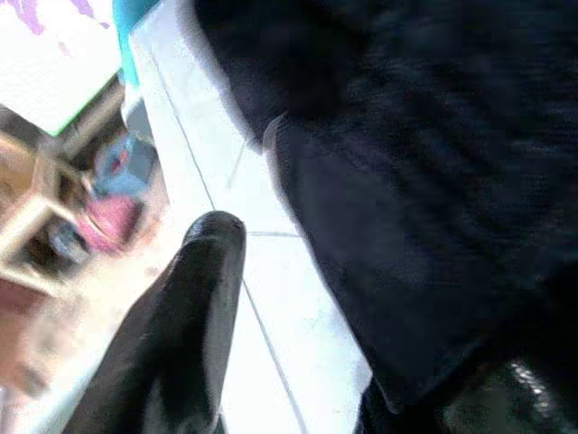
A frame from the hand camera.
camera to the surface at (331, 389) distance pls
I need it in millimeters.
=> 123
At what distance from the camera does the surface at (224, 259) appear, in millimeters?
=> 79
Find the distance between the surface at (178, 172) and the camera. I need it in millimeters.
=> 279
